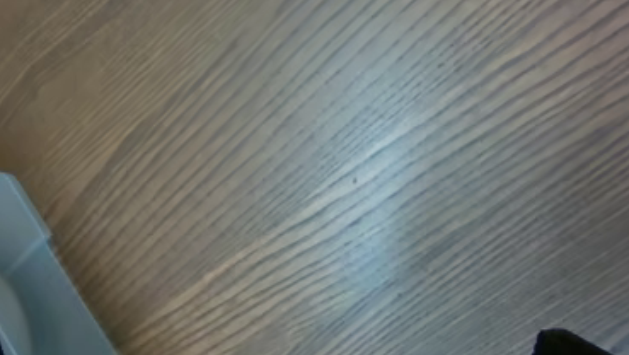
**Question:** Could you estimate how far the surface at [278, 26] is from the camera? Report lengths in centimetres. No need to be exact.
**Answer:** 38 centimetres

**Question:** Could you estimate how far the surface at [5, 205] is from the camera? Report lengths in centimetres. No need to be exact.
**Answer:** 42 centimetres

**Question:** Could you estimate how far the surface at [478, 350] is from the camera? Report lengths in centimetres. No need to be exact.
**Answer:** 35 centimetres

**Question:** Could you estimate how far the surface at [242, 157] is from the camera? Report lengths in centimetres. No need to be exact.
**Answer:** 39 centimetres

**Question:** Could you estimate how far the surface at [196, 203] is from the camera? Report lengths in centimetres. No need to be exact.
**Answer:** 39 centimetres

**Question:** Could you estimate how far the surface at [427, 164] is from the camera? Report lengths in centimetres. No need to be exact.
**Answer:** 36 centimetres

